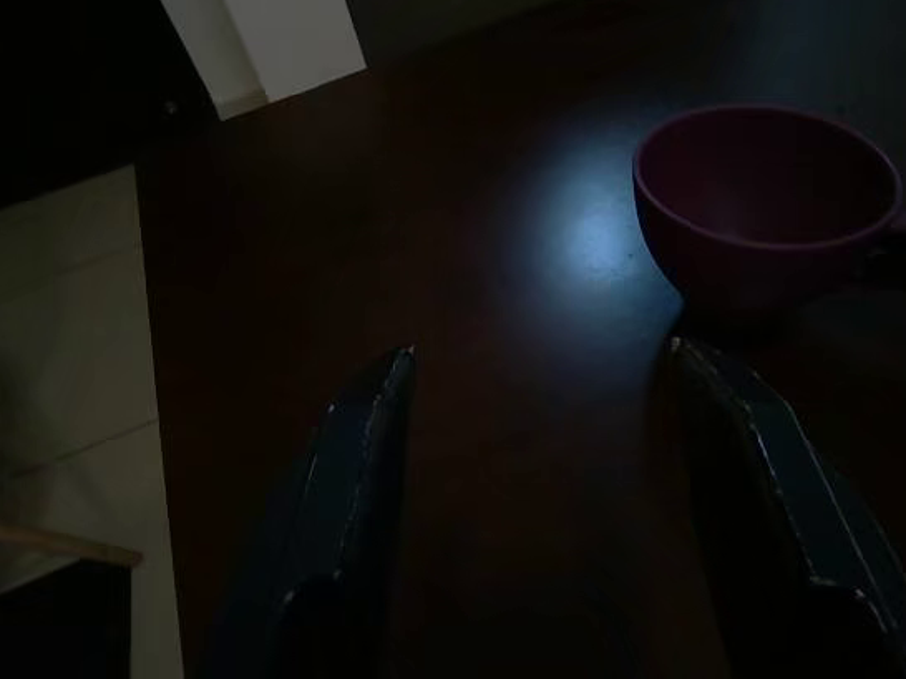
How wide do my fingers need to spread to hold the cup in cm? I'd put it at 9.2 centimetres.
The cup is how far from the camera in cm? 29.6 centimetres from the camera.
